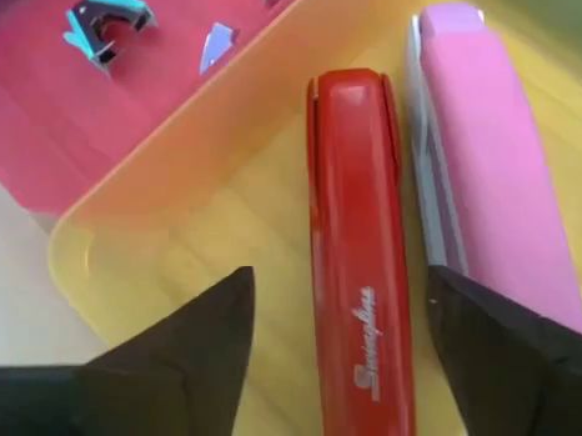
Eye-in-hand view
(1) If the red stapler seen at 354,136 and the pink stapler seen at 496,236 were packed into a tray keeping their left-to-right order from the photo, which end would the pink stapler seen at 496,236 go in, right or left?
Solution: Right
(2) A person stands across from the camera looking straight at it. To that person, is the pink stapler seen at 496,236 on the right or left side of the red stapler seen at 354,136?
Solution: Left
